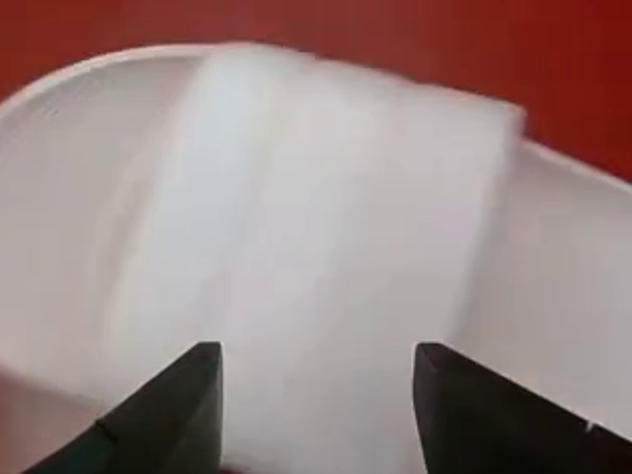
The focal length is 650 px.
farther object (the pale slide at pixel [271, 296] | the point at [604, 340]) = point at [604, 340]
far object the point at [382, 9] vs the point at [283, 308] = point at [382, 9]
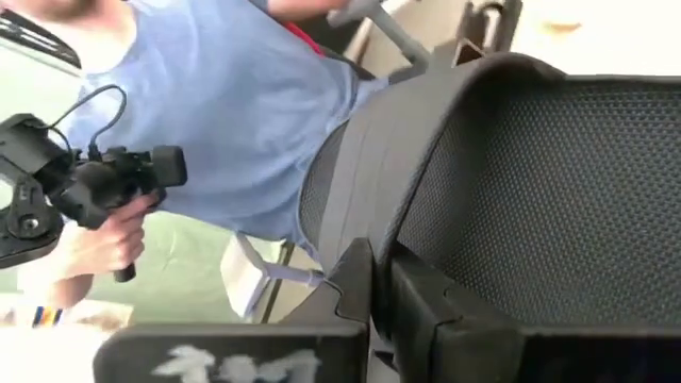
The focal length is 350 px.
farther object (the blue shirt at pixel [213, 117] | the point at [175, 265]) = point at [175, 265]
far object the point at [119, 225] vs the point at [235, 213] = point at [235, 213]
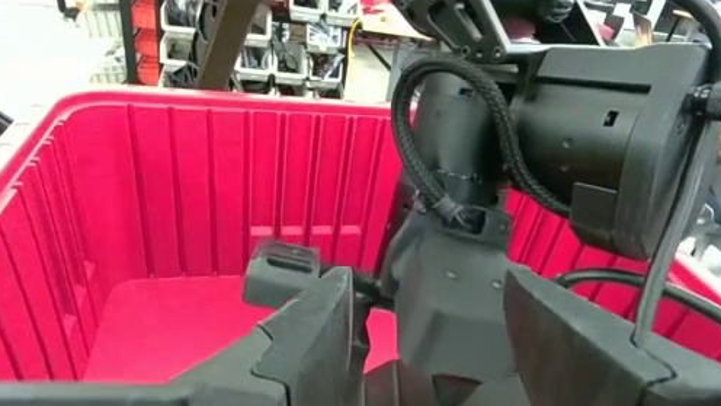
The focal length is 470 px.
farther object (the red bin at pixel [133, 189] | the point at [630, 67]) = red bin at pixel [133, 189]
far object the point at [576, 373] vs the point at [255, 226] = point at [255, 226]
